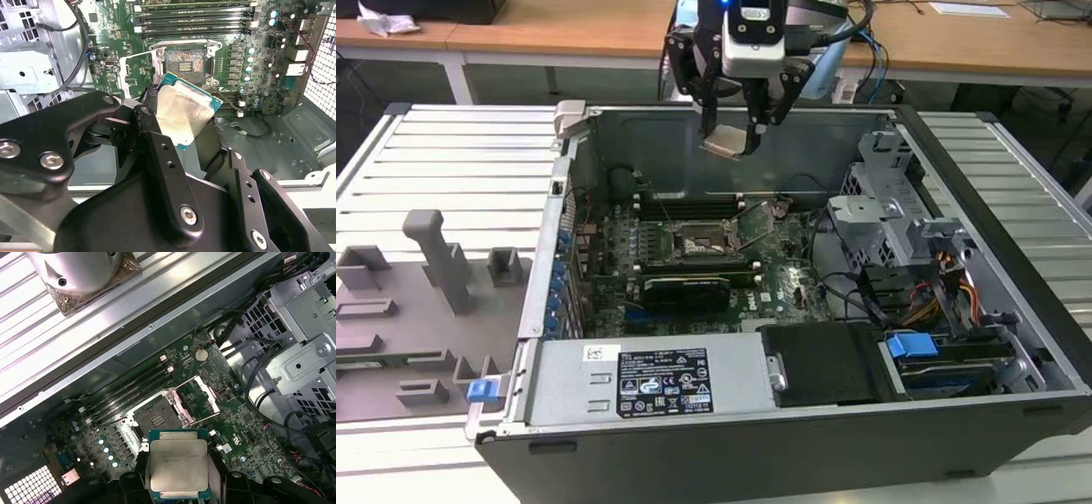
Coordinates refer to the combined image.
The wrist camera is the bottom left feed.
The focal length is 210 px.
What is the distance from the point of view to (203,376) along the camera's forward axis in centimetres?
33.2

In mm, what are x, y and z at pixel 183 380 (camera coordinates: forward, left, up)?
(332, -26, -1)

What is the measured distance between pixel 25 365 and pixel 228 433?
0.36 metres

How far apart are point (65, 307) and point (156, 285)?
162mm

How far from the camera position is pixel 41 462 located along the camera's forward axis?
288mm

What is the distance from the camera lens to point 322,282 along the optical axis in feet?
0.83

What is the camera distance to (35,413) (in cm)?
25.2

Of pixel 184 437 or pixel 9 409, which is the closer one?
pixel 184 437

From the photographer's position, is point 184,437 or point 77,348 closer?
point 184,437

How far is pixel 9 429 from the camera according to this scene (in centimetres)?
22.8

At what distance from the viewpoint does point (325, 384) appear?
252 millimetres

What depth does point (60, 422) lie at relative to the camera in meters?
0.33

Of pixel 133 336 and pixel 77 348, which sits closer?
pixel 133 336

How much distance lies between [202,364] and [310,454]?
211mm

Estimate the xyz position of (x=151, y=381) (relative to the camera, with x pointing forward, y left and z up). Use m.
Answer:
(0.331, 0.024, -0.003)

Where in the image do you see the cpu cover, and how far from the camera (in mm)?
(179, 403), 322 mm

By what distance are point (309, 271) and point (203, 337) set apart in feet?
0.51

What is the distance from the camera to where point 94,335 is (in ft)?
1.19
